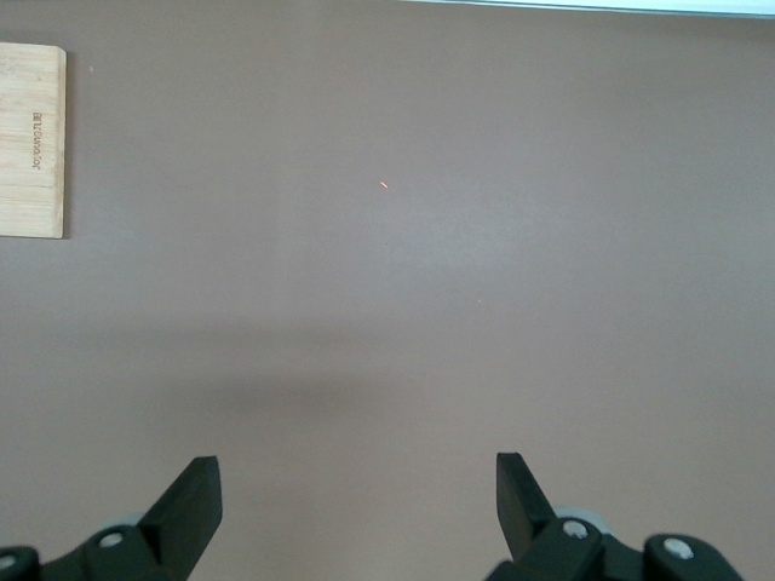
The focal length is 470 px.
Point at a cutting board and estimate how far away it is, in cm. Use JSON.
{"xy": [30, 67], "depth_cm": 57.9}
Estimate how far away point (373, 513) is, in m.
0.625
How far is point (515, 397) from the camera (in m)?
0.621
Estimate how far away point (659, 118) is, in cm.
60.7
